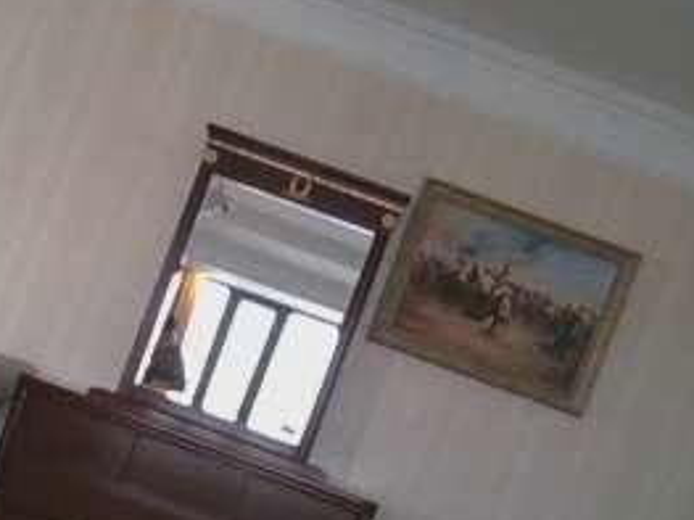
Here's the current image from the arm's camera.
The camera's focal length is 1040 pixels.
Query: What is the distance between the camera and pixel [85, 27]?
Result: It's 3.73 m away.
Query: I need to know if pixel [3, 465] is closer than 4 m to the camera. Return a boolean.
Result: true
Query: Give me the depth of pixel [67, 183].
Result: About 3.65 m from the camera.
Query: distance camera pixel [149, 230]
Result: Roughly 3.64 m.
